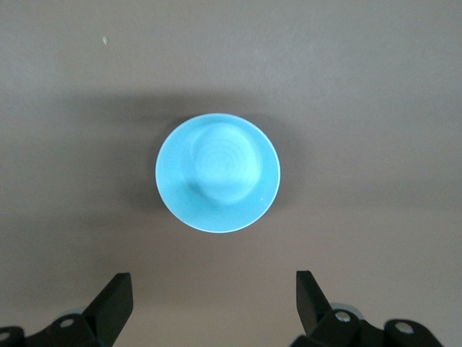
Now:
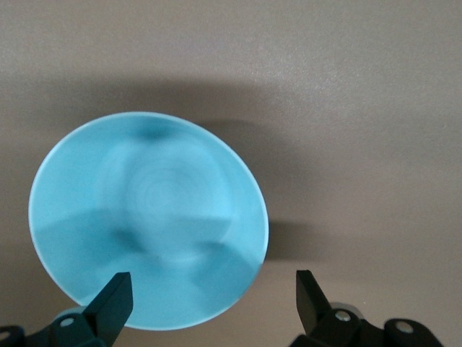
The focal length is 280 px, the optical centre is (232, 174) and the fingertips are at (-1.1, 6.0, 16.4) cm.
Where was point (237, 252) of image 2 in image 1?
[258, 197]
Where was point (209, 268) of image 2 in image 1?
[244, 206]
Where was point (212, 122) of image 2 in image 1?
[244, 115]
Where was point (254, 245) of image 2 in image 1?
[269, 193]
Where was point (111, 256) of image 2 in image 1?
[191, 200]
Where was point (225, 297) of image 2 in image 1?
[252, 217]
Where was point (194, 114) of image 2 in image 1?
[235, 111]
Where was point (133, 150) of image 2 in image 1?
[199, 135]
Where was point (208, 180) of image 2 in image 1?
[244, 152]
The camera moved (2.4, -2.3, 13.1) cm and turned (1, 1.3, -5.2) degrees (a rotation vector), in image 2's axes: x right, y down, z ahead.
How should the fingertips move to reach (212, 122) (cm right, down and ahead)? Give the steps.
In image 1: (244, 115)
Lens distortion: small
With the camera's turn undone = (244, 115) rotated by (-1, -1.3, 5.2) degrees = (243, 121)
Disparity in x = 243 - 212 = 31 px
Pixels from centre = 243 - 232 = 11 px
Depth = (focal length × move right - pixels from centre × move ahead) / disparity = (280 × 2.4 - 11 × 13.1) / 31 = (672 - 144.1) / 31 = 527.9 / 31 = 17.0 cm
Right of the camera = (x - centre x) × depth / focal length = (212 - 232) × 17.0 / 280 = -1.2 cm
Down from the camera = (y - centre y) × depth / focal length = (122 - 174) × 17.0 / 280 = -3.2 cm
From the fingertips = (right, down, depth) - fingertips = (-1.2, -3.2, 17.0) - (-1.1, 6.0, 16.4) = (-0.1, -9.2, 0.6) cm
Between the fingers? no
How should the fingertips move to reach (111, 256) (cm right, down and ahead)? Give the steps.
In image 1: (191, 200)
Lens distortion: small
With the camera's turn undone = (191, 200) rotated by (-1, -1.3, 5.2) degrees = (182, 201)
Disparity in x = 182 - 111 = 71 px
Pixels from centre = 182 - 232 = -50 px
Depth = (focal length × move right - pixels from centre × move ahead) / disparity = (280 × 2.4 - (-50) × 13.1) / 71 = (672 - (-655)) / 71 = 1327 / 71 = 18.7 cm
Right of the camera = (x - centre x) × depth / focal length = (111 - 232) × 18.7 / 280 = -8.1 cm
Down from the camera = (y - centre y) × depth / focal length = (256 - 174) × 18.7 / 280 = 5.5 cm
From the fingertips = (right, down, depth) - fingertips = (-8.1, 5.5, 18.7) - (-1.1, 6.0, 16.4) = (-7.0, -0.5, 2.3) cm
Between the fingers? no
